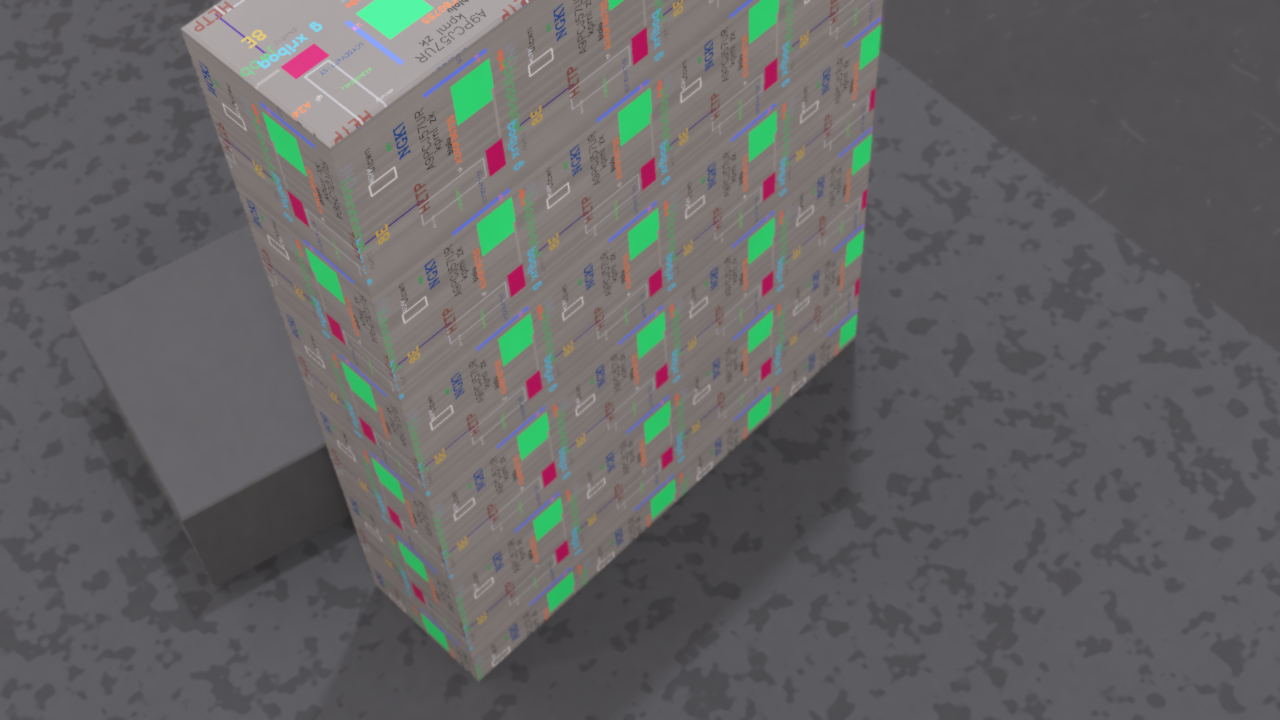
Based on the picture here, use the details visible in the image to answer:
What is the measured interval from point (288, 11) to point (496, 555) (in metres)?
0.223

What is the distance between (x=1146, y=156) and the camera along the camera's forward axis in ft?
5.300

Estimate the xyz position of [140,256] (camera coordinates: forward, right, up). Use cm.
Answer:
(77.7, -20.7, 4.3)

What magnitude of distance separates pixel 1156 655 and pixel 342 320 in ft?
1.057

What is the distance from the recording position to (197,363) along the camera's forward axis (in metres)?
0.683

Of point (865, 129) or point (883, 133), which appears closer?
point (865, 129)

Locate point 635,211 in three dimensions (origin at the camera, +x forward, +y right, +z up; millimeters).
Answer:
(547, -1, 43)

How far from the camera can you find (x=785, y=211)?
62.2cm

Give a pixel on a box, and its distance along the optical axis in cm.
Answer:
(542, 260), 52.4 cm

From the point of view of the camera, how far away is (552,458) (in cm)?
60.1

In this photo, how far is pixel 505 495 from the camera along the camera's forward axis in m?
0.592

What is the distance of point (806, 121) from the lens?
1.951 feet

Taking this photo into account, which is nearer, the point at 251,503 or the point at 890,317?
the point at 251,503

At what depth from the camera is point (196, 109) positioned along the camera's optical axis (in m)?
0.823

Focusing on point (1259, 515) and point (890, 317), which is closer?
point (1259, 515)

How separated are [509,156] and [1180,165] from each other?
123.7cm

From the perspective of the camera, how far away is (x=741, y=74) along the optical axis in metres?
0.546

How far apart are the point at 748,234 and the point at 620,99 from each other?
11.8cm
